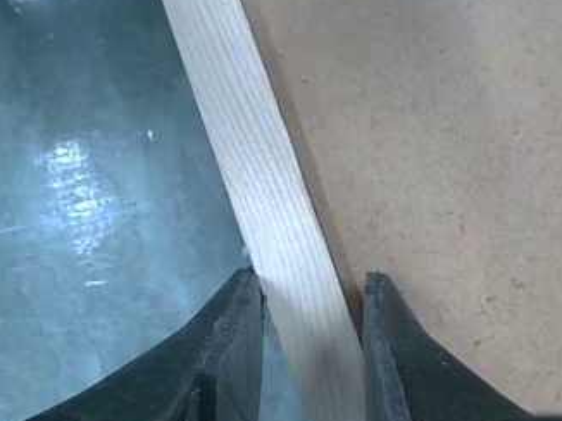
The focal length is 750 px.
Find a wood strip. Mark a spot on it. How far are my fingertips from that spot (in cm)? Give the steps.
Where the fingertips would meet: pixel (314, 289), depth ≈ 14.9 cm
Wood strip: pixel (214, 43), depth ≈ 14.5 cm
Forward = object depth - fingertip depth = 14.5 - 14.9 = -0.4 cm
Right of the fingertips ≈ -1.9 cm
Down from the fingertips ≈ -4.8 cm
Straight-line distance = √(forward² + right² + down²) = √((-0.4)² + (-1.9)² + (-4.8)²) = 5.2 cm
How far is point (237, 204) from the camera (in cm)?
14.4
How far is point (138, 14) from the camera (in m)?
0.19
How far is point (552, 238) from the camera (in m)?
0.17
